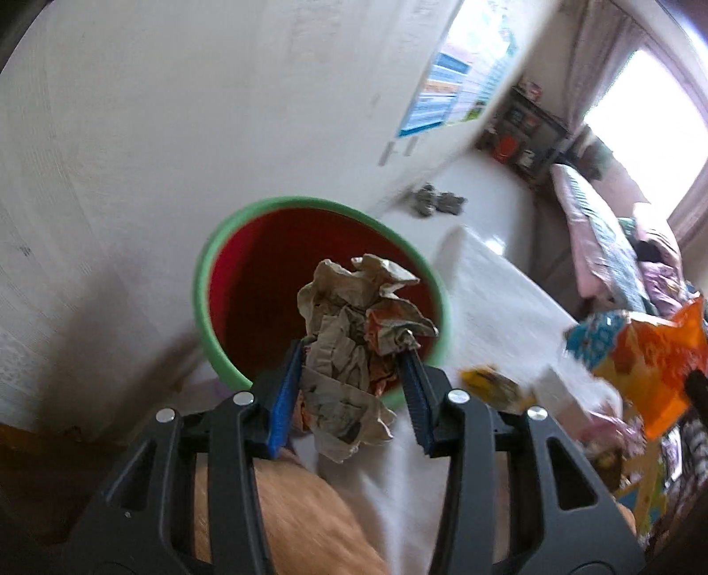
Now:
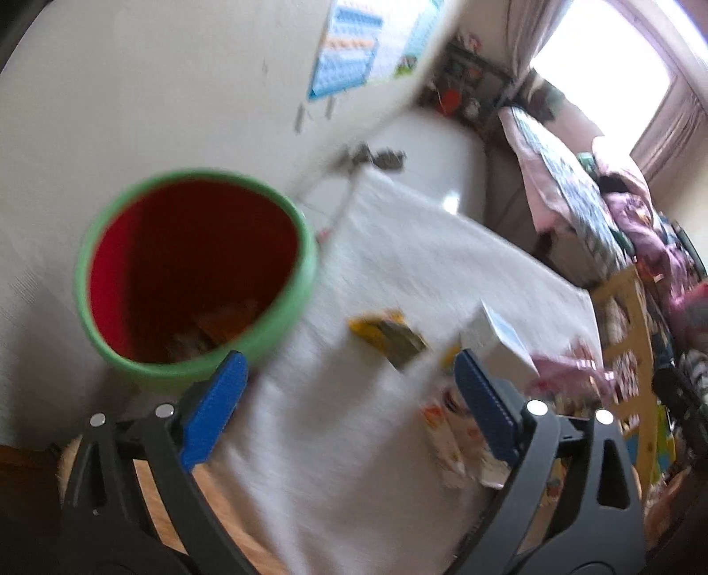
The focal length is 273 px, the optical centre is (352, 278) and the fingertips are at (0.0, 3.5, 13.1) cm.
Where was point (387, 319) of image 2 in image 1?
[491, 372]
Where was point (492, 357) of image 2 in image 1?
[566, 411]
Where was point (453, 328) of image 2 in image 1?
[527, 382]
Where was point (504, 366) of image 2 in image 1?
[573, 417]
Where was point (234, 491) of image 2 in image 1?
[364, 512]
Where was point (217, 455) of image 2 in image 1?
[350, 483]
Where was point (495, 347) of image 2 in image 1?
[570, 404]
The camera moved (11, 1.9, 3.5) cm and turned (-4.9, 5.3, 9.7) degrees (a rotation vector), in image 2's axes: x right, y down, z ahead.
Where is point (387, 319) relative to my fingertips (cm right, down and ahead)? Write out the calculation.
Same point in image 1: (491, 372)
Lens distortion: too large to triangulate
Depth by eye ≈ 23.9 cm
Right of the camera = (x − centre x) × depth ÷ focal length = (387 − 352) × 23.9 ÷ 273 = 3.1 cm
Down from the camera = (y − centre y) × depth ÷ focal length = (319 − 278) × 23.9 ÷ 273 = 3.6 cm
From the fingertips = (right, down, depth) − fingertips = (3.1, 3.6, 23.9) − (0.0, 3.5, 13.1) = (3.1, 0.1, 10.8) cm
Between the fingers? no
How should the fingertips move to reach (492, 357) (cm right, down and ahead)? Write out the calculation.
Same point in image 1: (566, 411)
Lens distortion: too large to triangulate
Depth by eye ≈ 17.4 cm
Right of the camera ≈ 10.2 cm
Down from the camera ≈ 5.7 cm
From the fingertips = (right, down, depth) − fingertips = (10.2, 5.7, 17.4) − (0.0, 3.5, 13.1) = (10.2, 2.2, 4.3) cm
Between the fingers? no
